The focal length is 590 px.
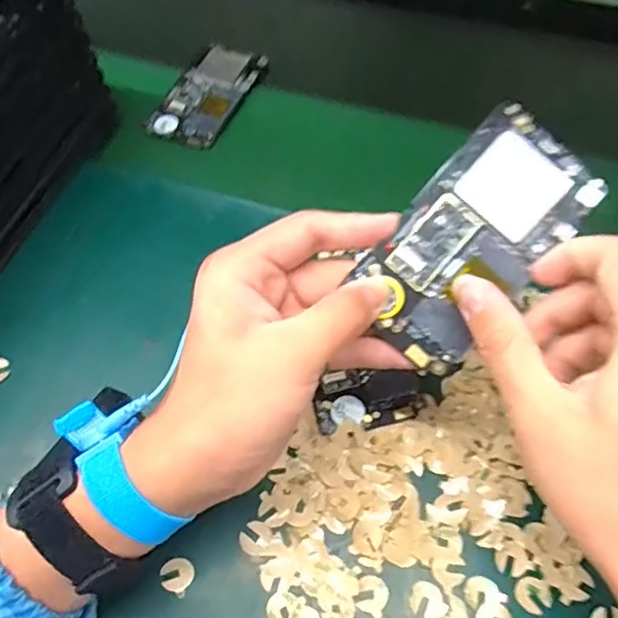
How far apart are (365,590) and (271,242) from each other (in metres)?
0.19

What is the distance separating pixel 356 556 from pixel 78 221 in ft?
0.94

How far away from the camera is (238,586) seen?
1.030 feet

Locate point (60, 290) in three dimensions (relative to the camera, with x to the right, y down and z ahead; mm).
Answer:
(-168, -13, 402)

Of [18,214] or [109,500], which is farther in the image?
[18,214]

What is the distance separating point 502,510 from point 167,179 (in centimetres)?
32.5

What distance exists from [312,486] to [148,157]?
28.1 centimetres

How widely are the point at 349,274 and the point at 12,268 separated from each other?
24.8cm

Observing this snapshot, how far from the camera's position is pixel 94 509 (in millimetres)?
255

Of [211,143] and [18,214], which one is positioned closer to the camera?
[18,214]

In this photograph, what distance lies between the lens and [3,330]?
15.12 inches

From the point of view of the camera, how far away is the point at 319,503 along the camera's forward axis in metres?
0.33

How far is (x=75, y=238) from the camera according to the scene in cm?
41.3

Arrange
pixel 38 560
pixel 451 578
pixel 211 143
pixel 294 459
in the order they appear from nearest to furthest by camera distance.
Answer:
pixel 38 560, pixel 451 578, pixel 294 459, pixel 211 143

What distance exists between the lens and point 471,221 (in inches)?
11.23

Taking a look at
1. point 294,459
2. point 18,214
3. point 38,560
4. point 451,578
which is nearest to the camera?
point 38,560

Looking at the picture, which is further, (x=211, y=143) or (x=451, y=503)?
(x=211, y=143)

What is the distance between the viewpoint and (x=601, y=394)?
0.716 ft

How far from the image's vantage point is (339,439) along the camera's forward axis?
13.60 inches

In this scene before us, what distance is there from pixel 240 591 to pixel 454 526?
121 mm

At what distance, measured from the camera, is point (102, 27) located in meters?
0.56

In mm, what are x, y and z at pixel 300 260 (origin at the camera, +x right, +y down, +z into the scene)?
(-4, -23, 279)

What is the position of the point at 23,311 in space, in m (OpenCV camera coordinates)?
(-0.188, 0.001, 0.391)
